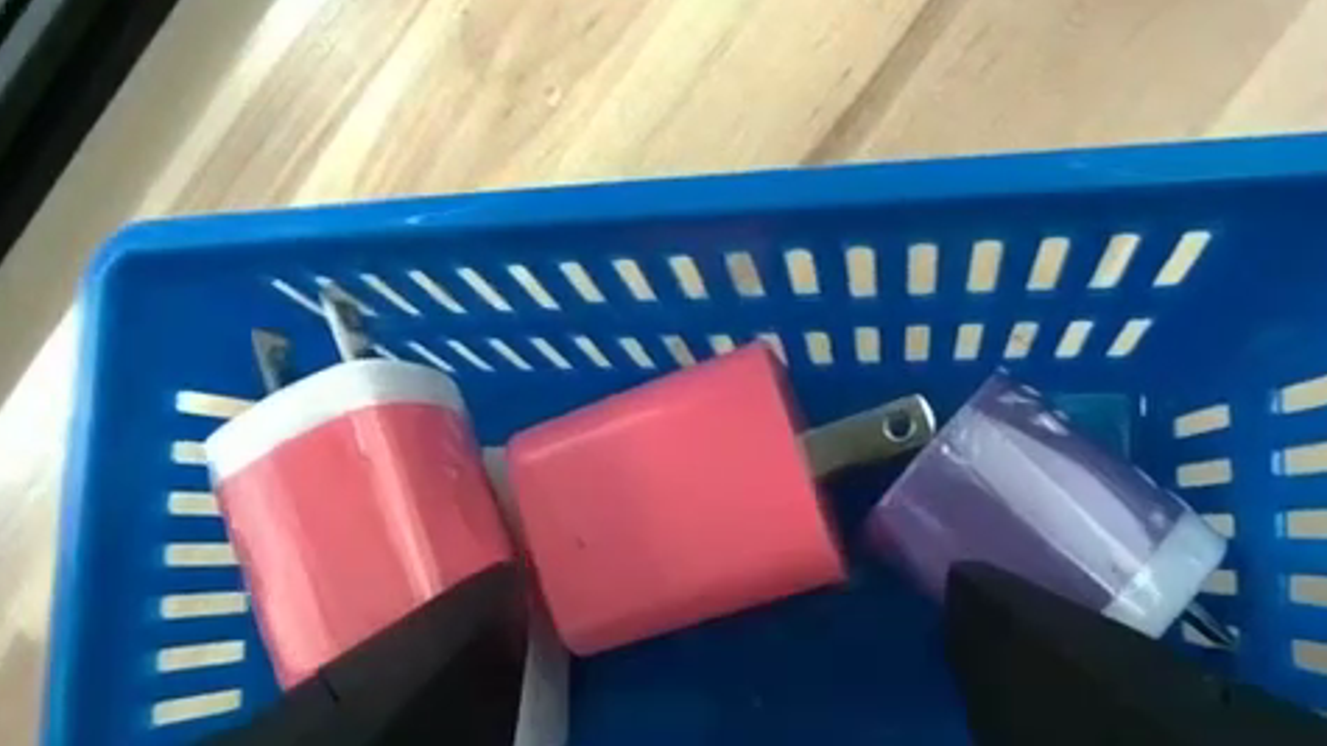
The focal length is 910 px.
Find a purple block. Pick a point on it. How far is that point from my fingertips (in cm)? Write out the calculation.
Where the fingertips would meet: at (746, 594), depth ≈ 11.0 cm
Purple block: at (1046, 509), depth ≈ 11.2 cm
Forward = object depth - fingertip depth = 11.2 - 11.0 = 0.2 cm
Right of the fingertips ≈ 3.7 cm
Down from the fingertips ≈ -1.0 cm
Total distance = sqrt(forward^2 + right^2 + down^2) = sqrt(0.2^2 + 3.7^2 + (-1.0)^2) = 3.8 cm
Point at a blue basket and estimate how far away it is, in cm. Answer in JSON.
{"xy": [1325, 258], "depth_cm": 9.2}
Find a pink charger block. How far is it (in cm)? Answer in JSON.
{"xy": [669, 495], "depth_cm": 11.6}
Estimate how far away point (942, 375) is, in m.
0.13
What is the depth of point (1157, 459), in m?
0.13
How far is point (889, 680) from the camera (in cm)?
13.9
